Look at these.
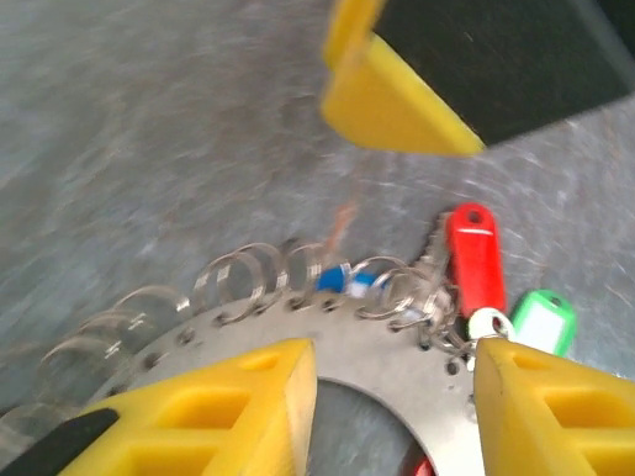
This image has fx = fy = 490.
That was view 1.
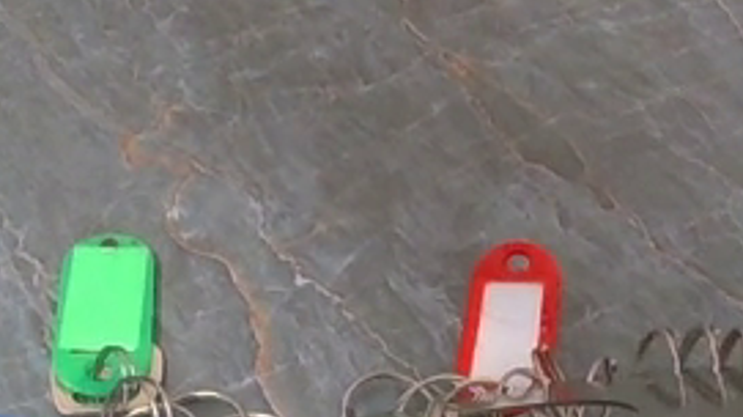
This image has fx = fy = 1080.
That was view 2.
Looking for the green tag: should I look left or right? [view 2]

left

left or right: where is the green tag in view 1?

right

